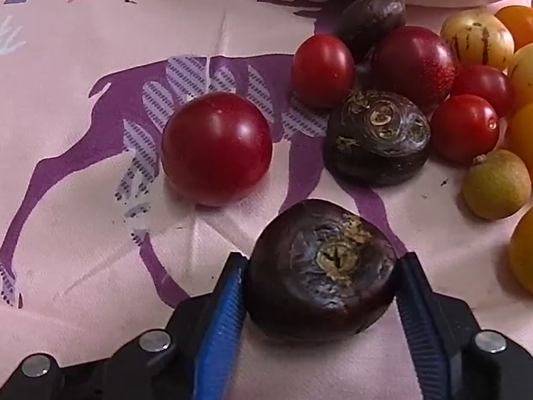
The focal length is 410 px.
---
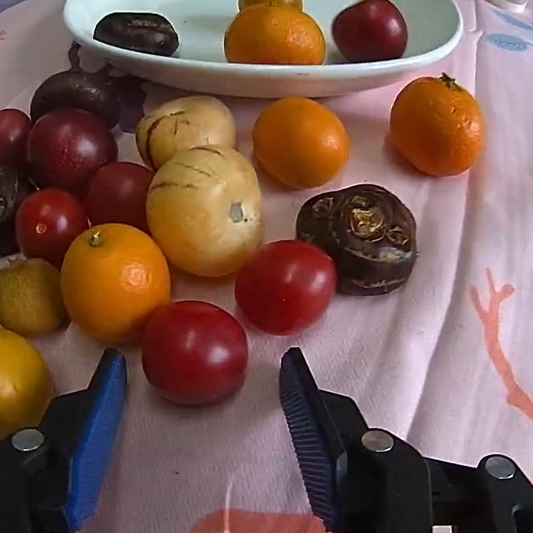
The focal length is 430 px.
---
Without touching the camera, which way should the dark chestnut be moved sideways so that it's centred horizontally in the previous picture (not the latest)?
left
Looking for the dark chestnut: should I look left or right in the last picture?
right
